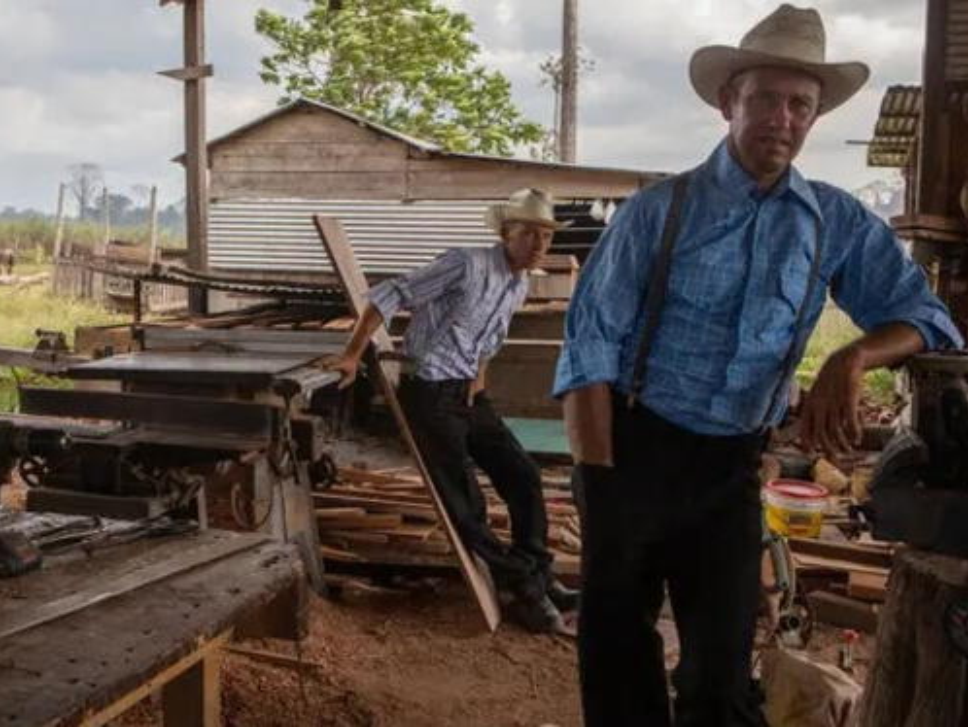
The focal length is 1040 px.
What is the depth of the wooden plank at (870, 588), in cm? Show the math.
Opposite edges: (847, 587), (886, 587)
True size ≈ 20.1 cm
Size in pixels = 886 − 847 = 39 px
Depth = focal length × true size / size in pixels = 1040 × 20.1 / 39 = 536.0 cm
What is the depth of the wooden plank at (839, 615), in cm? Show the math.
Opposite edges: (806, 603), (879, 617)
True size ≈ 37.2 cm
Size in pixels = √((879 − 806)² + (617 − 603)²) = 74 px
Depth = focal length × true size / size in pixels = 1040 × 37.2 / 74 = 522.8 cm
